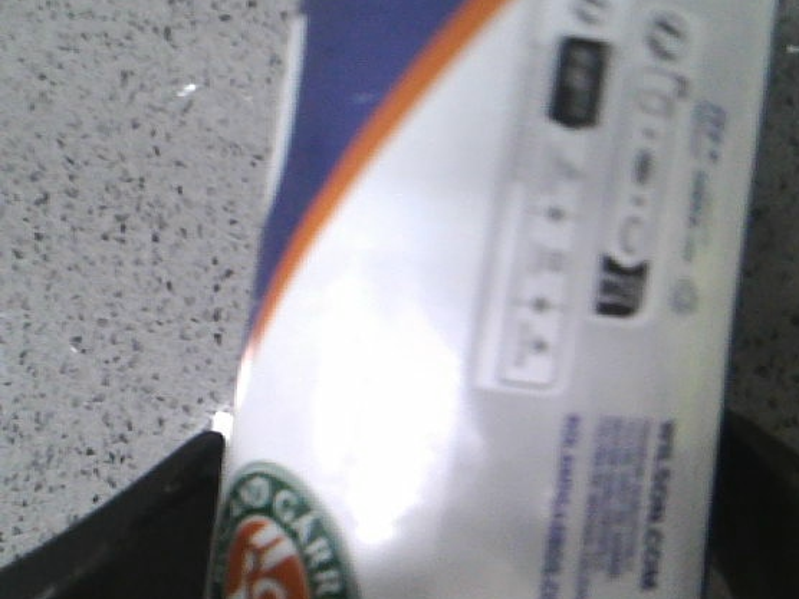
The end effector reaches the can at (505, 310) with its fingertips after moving 0.1 inches right, 1.6 inches up and 1.1 inches back.
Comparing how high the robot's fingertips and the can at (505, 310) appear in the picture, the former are lower.
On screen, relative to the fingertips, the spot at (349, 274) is higher.
